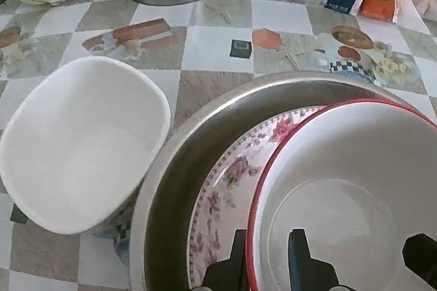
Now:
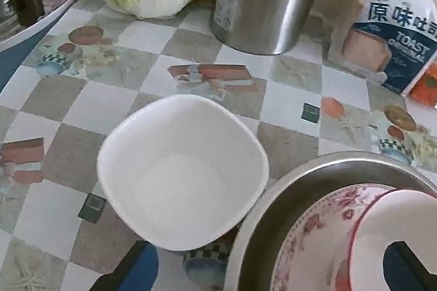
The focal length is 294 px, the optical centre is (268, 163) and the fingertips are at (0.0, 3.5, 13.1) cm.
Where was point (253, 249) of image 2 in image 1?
[162, 215]
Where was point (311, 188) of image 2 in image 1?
[230, 127]
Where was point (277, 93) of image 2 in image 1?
[200, 36]
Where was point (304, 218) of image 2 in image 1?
[221, 164]
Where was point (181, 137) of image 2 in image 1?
[83, 105]
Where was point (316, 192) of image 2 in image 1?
[236, 130]
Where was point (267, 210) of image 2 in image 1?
[171, 163]
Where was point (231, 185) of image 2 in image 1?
[148, 145]
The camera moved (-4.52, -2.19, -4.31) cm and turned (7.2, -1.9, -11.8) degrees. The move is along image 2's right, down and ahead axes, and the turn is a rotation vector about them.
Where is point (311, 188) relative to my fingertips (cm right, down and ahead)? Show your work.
In image 1: (230, 127)
Lens distortion: small
With the camera's turn undone = (230, 127) rotated by (-7.2, 1.9, 11.8) degrees = (244, 158)
Disparity in x = 244 - 311 = -67 px
Pixels from centre = 244 - 268 = -24 px
Depth = (focal length * move right - pixels from centre * move ahead) / disparity = (294 * (-4.52) - (-24) * (-4.31)) / (-67) = (-1328.88 - 103.44) / (-67) = -1432.32 / (-67) = 21.4 cm
Right of the camera = (x - centre x) * depth / focal length = (311 - 268) * 21.4 / 294 = 3.1 cm
Down from the camera = (y - centre y) * depth / focal length = (188 - 163) * 21.4 / 294 = 1.8 cm
Offset = (right, down, depth) - fingertips = (3.1, 1.8, 21.4) - (0.0, 3.5, 13.1) = (3.1, -1.7, 8.3) cm
Between the fingers? no
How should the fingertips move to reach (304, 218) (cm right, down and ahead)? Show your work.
In image 1: (221, 164)
Lens distortion: small
With the camera's turn undone = (221, 164) rotated by (-7.2, 1.9, 11.8) degrees = (228, 192)
Disparity in x = 228 - 304 = -76 px
Pixels from centre = 228 - 268 = -40 px
Depth = (focal length * move right - pixels from centre * move ahead) / disparity = (294 * (-4.52) - (-40) * (-4.31)) / (-76) = (-1328.88 - 172.4) / (-76) = -1501.28 / (-76) = 19.8 cm
Right of the camera = (x - centre x) * depth / focal length = (304 - 268) * 19.8 / 294 = 2.4 cm
Down from the camera = (y - centre y) * depth / focal length = (218 - 163) * 19.8 / 294 = 3.7 cm
Offset = (right, down, depth) - fingertips = (2.4, 3.7, 19.8) - (0.0, 3.5, 13.1) = (2.4, 0.2, 6.7) cm
Between the fingers? no
